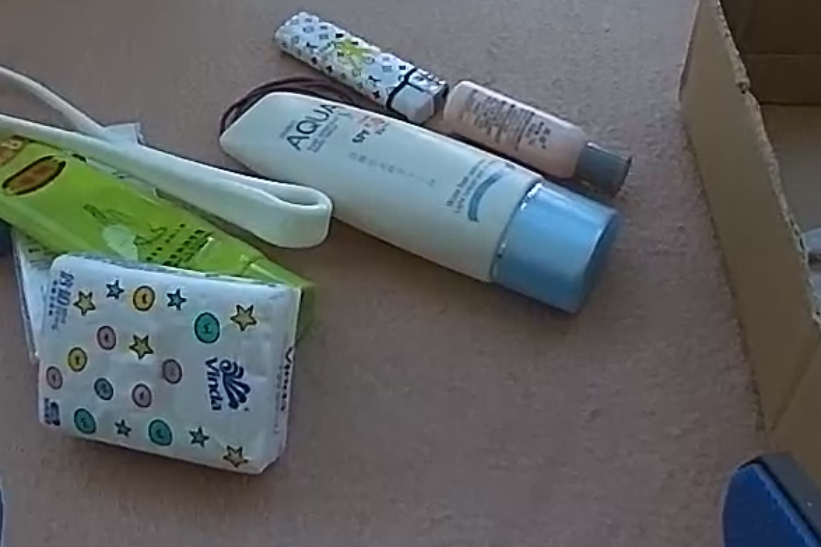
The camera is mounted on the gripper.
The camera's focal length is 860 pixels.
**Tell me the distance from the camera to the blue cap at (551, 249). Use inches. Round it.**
11in.

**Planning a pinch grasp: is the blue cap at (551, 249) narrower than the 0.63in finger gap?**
Nope.

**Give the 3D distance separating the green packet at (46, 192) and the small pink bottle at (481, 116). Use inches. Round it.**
6in.

